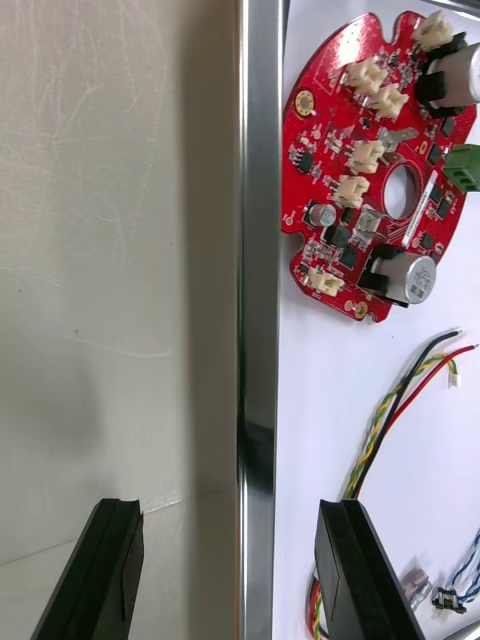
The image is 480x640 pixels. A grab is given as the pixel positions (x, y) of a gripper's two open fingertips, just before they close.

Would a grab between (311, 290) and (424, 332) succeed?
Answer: No

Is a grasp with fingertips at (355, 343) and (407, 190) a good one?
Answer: Yes

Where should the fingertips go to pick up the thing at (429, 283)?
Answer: [[374, 328], [405, 211]]

